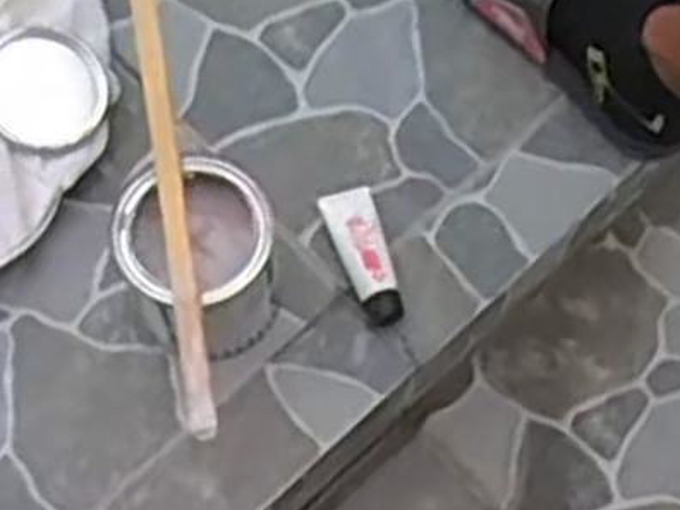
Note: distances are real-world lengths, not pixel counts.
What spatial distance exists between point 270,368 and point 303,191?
0.425ft

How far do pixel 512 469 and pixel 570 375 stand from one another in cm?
9.3

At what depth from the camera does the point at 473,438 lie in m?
1.07

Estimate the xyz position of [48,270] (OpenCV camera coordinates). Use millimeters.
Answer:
(-206, 11, 961)

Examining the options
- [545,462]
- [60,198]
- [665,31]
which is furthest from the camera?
[545,462]

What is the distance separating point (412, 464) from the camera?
1.07 metres

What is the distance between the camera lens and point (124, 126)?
3.231 feet

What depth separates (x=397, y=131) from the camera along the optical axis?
0.99m

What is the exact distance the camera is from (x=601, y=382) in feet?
3.61

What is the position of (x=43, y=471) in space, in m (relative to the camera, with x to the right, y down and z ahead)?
(-0.200, 0.146, 0.917)

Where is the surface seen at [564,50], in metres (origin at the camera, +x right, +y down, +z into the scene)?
(0.163, -0.149, 0.981)

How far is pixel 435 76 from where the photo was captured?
100.2cm

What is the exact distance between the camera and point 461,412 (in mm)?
1076

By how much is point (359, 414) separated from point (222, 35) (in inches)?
11.90

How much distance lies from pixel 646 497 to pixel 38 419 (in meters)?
0.48

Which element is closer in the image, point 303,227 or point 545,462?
point 303,227

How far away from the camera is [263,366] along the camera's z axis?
944 millimetres

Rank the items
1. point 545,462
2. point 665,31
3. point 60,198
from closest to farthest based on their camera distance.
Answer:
point 665,31 < point 60,198 < point 545,462

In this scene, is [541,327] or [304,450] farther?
[541,327]

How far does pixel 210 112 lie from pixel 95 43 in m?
0.10

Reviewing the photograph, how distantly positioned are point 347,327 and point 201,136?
0.18 metres

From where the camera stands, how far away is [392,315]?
93.6 centimetres

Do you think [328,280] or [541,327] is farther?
[541,327]
